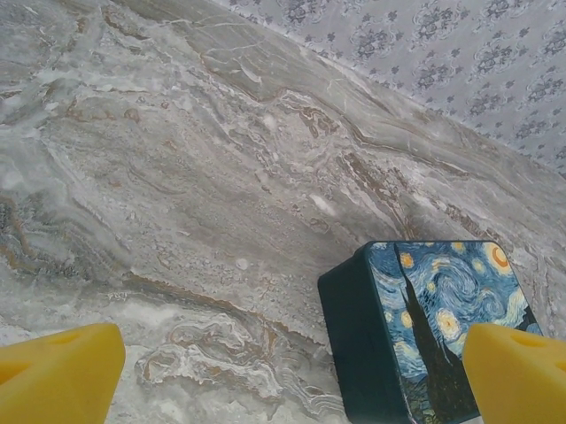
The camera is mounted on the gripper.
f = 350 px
Q: Tell me the distance from the viewpoint to the point at (485, 128).
A: Roughly 61.5 centimeters
Q: In this picture, how far from the camera is the point at (532, 201)?
A: Roughly 57.1 centimeters
Q: From the camera's point of view, is the point at (402, 73) more than 28 centimeters away?
A: Yes
Q: Which of the point at (363, 405) and the point at (462, 238) is the camera farther from?
A: The point at (462, 238)
Q: Can you estimate how far the point at (363, 405) is from the point at (19, 175)?
A: Roughly 29.6 centimeters
Q: How far apart are the point at (485, 128) and the point at (532, 201) in real space, point to point?
A: Roughly 14.7 centimeters
Q: What's the z-distance of the point at (48, 400) from the camera?
A: Roughly 6.7 centimeters
